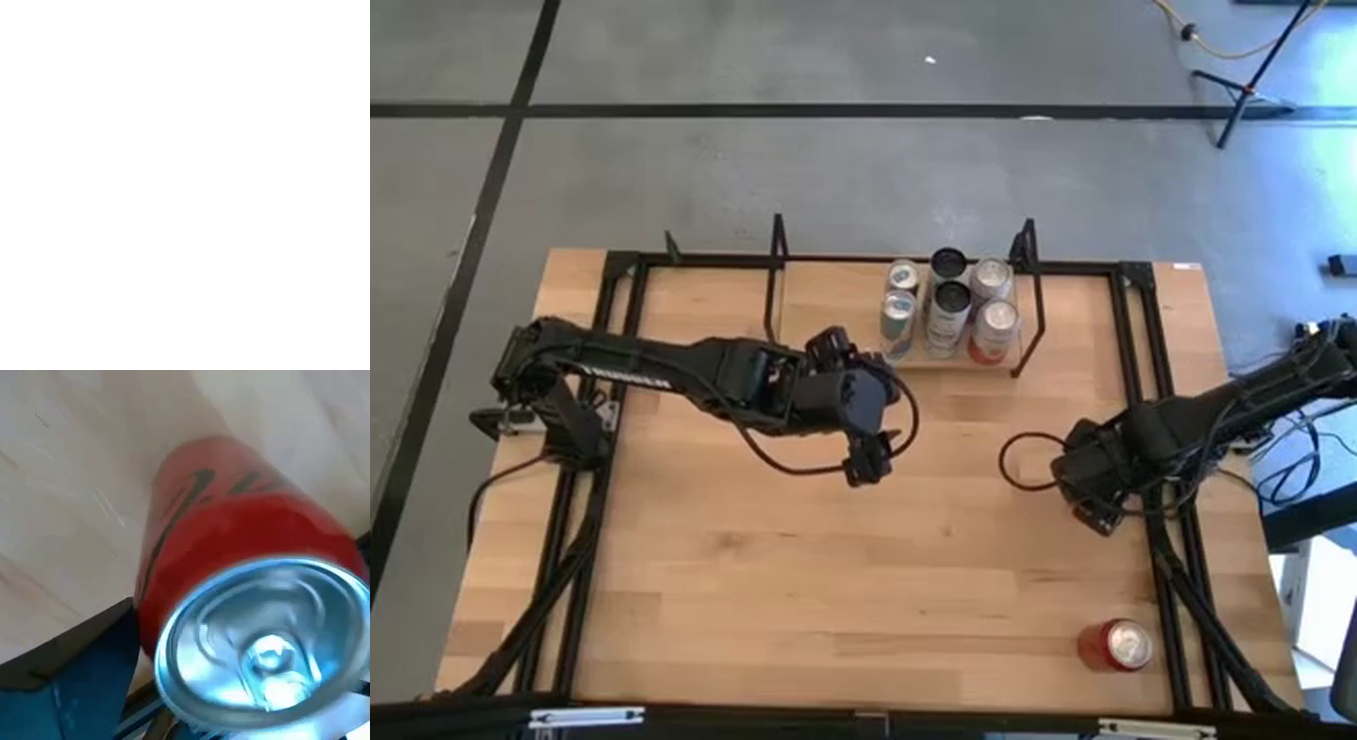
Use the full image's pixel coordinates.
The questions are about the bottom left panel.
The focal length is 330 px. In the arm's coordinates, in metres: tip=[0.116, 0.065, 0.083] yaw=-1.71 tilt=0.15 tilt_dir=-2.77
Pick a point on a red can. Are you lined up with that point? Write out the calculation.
Red can: at (234, 524)
Spot straight below the gripper: (256, 613)
Offset right in the picture ≈ -0.009 m
Offset up in the picture ≈ 0.038 m
Picture right, in the arm's axes = (cos(yaw), sin(yaw)) = (cos(-1.71), sin(-1.71)) = (-0.139, -0.990)
Picture up, in the arm's axes = (-sin(yaw), cos(yaw)) = (0.990, -0.139)
Move = offset right × picture right + offset up × picture up = -0.009 × (-0.139, -0.990) + 0.038 × (0.990, -0.139) = (0.039, 0.004) m
Target = tip + move = (0.116, 0.065) + (0.039, 0.004) = (0.155, 0.069) m
Distance to move = √(0.039² + 0.004²) = 0.039 m
Lined up (within 0.02 m)? 0.039 ≥ 0.02, so no
